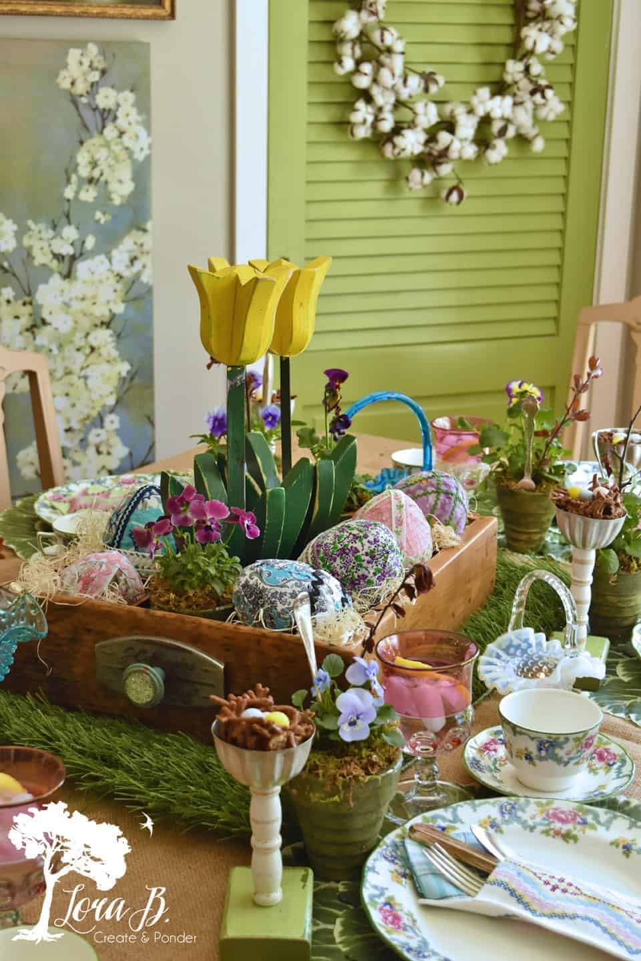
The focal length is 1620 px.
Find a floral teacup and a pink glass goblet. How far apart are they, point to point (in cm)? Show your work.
Floral teacup: at (549, 735), depth: about 133.8 cm
Pink glass goblet: at (429, 709), depth: about 134.5 cm
Difference across the image: about 10.1 cm
Depth difference = 134.5 - 133.8 = 0.7 cm
Total distance = sqrt(difference across the image^2 + depth difference^2) = sqrt(10.1^2 + 0.7^2) = 10.1 cm
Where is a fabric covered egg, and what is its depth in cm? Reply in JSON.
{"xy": [282, 592], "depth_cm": 143.0}
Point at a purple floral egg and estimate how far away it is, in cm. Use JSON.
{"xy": [358, 559], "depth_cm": 150.1}
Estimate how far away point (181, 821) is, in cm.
134.0
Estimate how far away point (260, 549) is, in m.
1.576
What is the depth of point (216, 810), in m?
1.329
